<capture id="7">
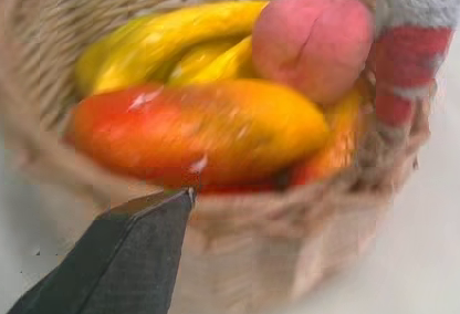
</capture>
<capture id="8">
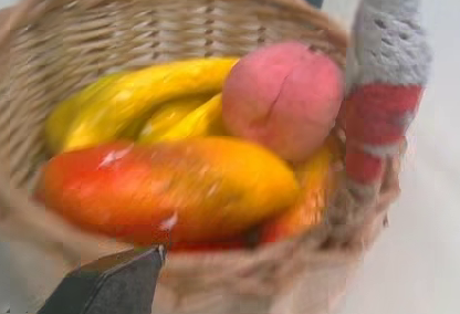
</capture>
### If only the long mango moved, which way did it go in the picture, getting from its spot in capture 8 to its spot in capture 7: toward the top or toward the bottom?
Toward the top

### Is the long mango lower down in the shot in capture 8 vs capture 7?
Yes

